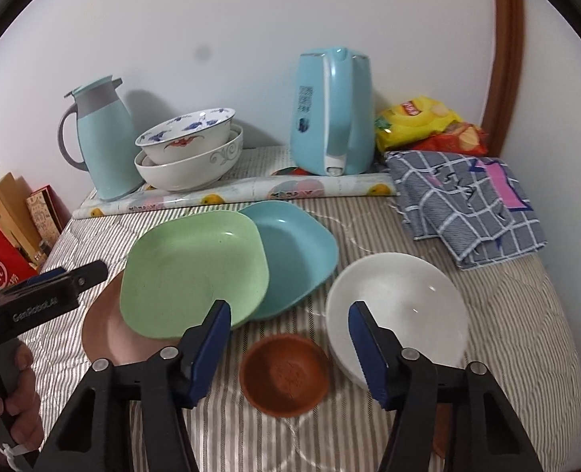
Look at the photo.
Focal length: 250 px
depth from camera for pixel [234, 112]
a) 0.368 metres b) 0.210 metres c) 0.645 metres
a
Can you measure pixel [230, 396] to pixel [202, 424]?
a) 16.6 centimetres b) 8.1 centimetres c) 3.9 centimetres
c
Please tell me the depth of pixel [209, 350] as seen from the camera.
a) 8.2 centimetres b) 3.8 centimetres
a
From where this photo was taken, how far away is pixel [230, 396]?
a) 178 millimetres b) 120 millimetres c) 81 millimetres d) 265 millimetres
a
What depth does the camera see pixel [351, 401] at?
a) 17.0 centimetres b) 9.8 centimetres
a
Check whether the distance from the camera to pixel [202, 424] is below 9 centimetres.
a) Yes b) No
b
